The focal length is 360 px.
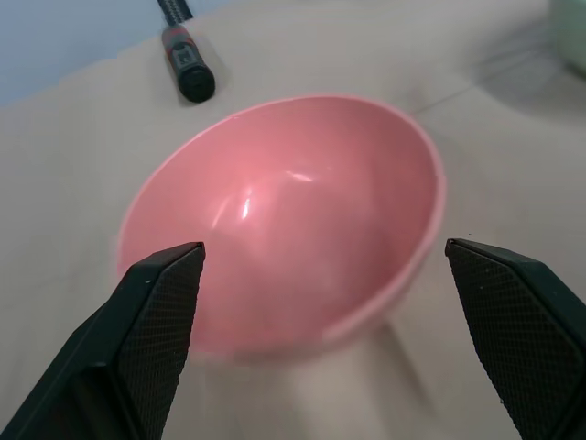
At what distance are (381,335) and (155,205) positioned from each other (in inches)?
4.99

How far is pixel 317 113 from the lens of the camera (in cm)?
20.4

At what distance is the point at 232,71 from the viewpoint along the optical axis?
39.5cm

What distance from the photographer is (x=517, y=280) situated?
0.234ft

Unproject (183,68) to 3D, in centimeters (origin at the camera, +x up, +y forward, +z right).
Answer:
(15.3, 35.8, -10.9)

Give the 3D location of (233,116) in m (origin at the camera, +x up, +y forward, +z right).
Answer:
(0.060, 0.208, -0.035)

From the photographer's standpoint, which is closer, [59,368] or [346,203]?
[59,368]

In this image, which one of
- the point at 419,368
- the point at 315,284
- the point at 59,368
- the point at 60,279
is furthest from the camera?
the point at 60,279

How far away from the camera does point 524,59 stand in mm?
251

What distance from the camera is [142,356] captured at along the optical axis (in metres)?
0.063

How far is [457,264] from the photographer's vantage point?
9.9cm

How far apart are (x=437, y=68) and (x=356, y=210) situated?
0.508 feet

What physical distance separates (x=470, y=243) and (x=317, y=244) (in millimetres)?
106

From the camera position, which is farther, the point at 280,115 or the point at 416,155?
the point at 280,115

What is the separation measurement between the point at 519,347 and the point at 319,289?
0.113 m

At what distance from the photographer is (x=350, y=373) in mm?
149

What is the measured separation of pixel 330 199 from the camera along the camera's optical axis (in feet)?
0.688

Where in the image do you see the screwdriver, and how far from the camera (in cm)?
(187,67), 35.7 cm
